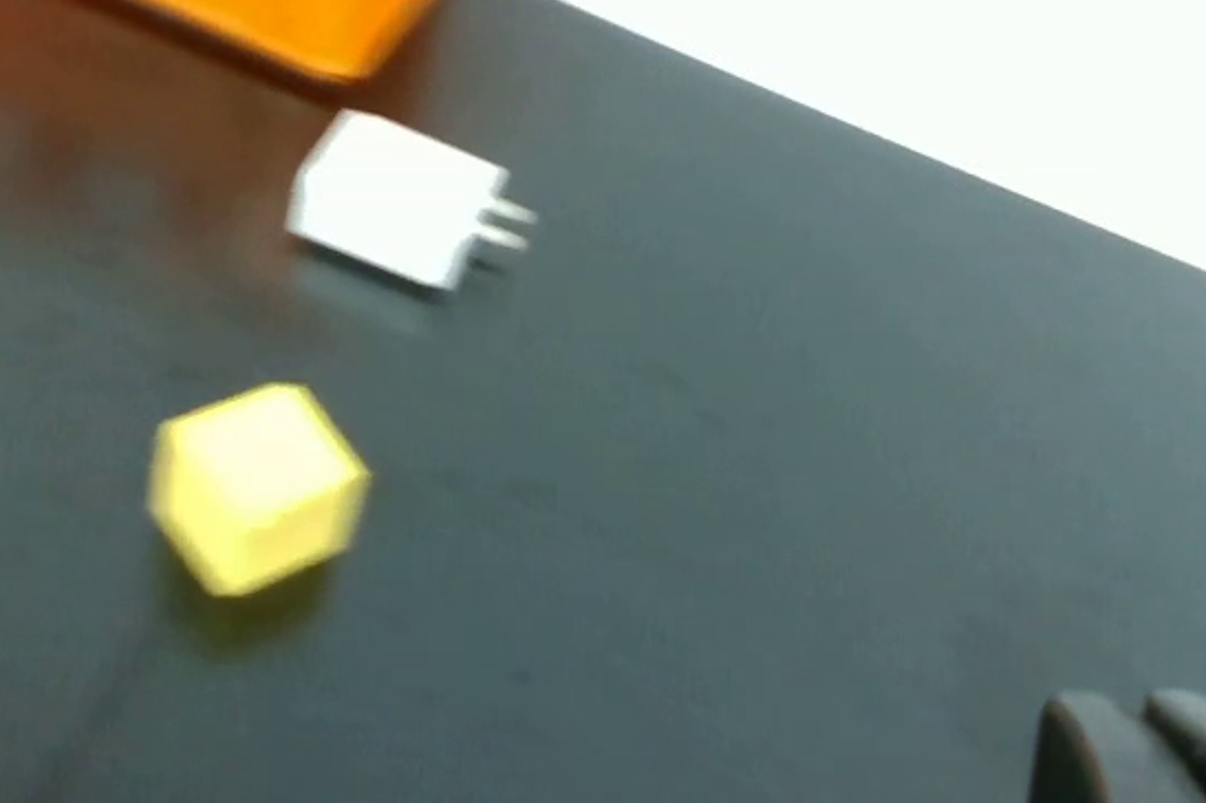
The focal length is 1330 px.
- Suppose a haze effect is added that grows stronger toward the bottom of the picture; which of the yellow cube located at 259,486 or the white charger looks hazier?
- the yellow cube
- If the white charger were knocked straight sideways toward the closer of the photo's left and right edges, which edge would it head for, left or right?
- left
